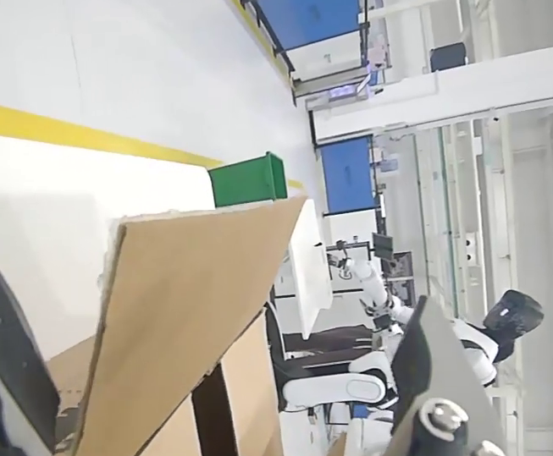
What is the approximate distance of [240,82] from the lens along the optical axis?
342.0 cm

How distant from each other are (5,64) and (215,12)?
2.265 meters

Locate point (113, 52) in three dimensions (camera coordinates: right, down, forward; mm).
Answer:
(-657, -718, 1632)

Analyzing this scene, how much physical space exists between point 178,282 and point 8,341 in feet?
0.204

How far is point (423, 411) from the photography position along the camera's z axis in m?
0.083

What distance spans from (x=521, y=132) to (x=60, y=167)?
20.740 ft

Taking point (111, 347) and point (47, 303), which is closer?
point (111, 347)

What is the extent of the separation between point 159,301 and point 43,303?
255 millimetres

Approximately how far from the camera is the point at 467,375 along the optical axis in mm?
100

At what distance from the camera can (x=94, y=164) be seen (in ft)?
1.407

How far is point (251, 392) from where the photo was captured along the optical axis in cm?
34.4

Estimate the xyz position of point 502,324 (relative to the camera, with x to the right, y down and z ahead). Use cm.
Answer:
(102.2, 44.3, 195.5)

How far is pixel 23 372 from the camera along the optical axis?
0.083 meters

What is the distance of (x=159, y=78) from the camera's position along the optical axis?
2.020m

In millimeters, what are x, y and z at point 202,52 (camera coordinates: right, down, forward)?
(-472, -1126, 2677)

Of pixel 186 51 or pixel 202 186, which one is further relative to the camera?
pixel 186 51

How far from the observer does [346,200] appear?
6387mm

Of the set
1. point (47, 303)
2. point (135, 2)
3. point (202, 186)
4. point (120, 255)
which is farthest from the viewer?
point (135, 2)

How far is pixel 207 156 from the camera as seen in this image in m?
2.510

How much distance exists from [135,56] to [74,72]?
48.9cm

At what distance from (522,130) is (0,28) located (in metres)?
6.010

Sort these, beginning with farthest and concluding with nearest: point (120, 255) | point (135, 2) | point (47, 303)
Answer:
point (135, 2)
point (47, 303)
point (120, 255)

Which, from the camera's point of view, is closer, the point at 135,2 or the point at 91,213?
the point at 91,213
